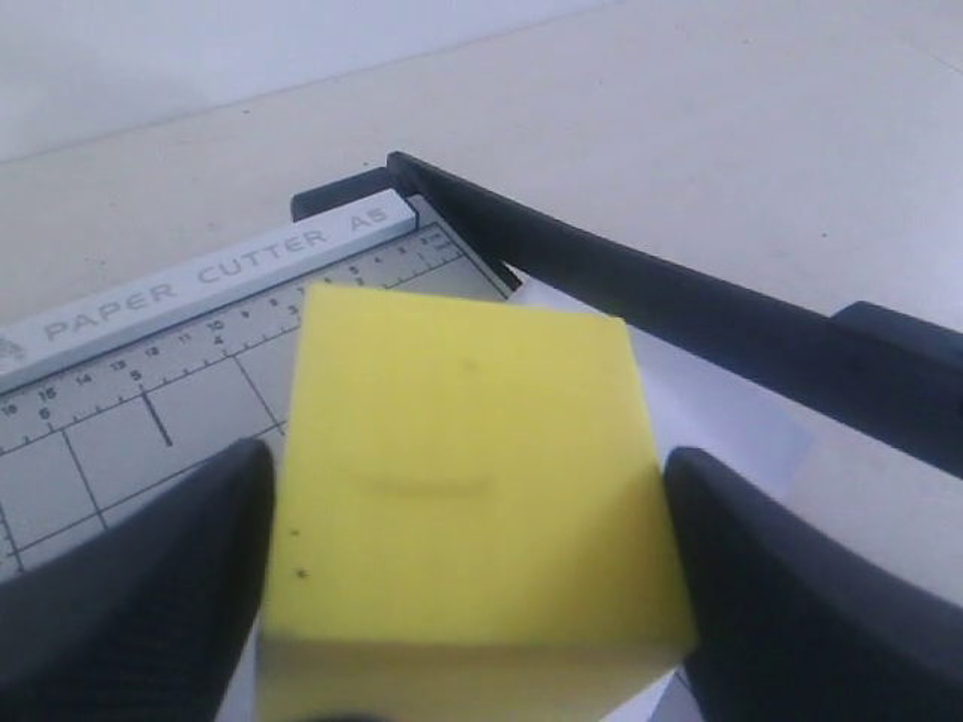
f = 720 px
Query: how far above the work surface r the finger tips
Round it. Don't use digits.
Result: twelve centimetres
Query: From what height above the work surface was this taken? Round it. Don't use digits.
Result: twenty-three centimetres
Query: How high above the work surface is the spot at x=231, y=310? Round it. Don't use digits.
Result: four centimetres
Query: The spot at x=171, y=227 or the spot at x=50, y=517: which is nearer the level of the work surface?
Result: the spot at x=171, y=227
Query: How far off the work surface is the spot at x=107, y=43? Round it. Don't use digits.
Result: five centimetres
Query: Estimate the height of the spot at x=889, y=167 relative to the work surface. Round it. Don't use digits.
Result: zero centimetres
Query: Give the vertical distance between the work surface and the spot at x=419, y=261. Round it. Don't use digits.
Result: four centimetres
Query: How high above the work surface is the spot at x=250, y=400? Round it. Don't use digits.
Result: four centimetres
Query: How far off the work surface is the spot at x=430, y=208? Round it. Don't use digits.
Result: four centimetres
